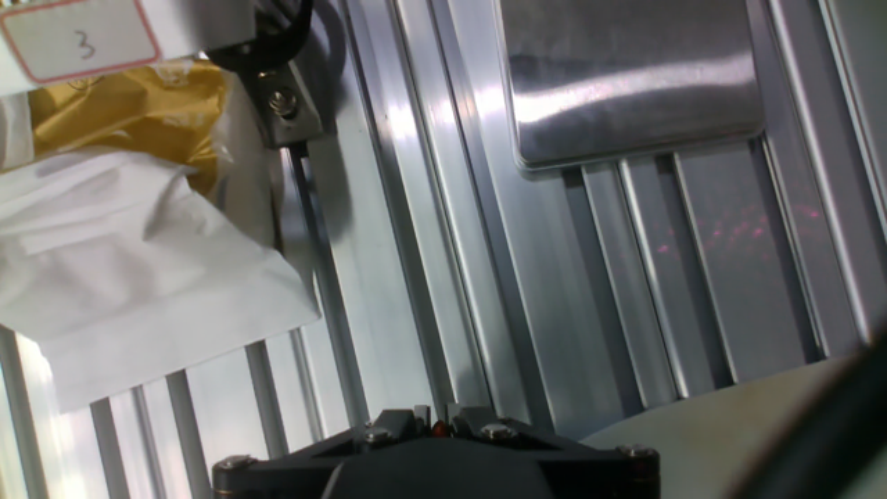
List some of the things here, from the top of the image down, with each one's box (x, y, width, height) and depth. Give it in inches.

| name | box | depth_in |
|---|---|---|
| gold foil packet | [29, 60, 198, 135] | 10.5 |
| white paper bag | [0, 148, 319, 262] | 10.4 |

